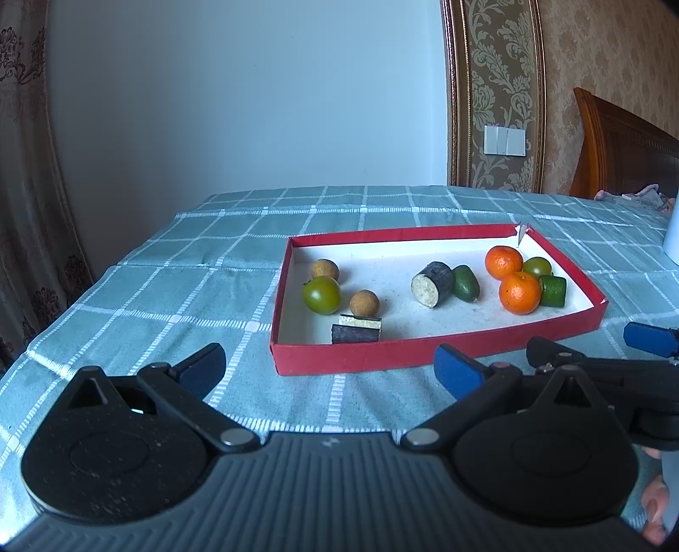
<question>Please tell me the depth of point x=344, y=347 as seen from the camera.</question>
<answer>Estimated at 0.206 metres.</answer>
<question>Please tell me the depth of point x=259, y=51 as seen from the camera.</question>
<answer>Estimated at 0.685 metres.</answer>
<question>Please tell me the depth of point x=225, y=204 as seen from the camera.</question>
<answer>Estimated at 0.644 metres.</answer>
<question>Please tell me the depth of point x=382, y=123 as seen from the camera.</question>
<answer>Estimated at 0.818 metres.</answer>
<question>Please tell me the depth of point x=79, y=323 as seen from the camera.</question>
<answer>Estimated at 0.286 metres.</answer>
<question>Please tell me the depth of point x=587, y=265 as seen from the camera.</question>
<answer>Estimated at 0.327 metres.</answer>
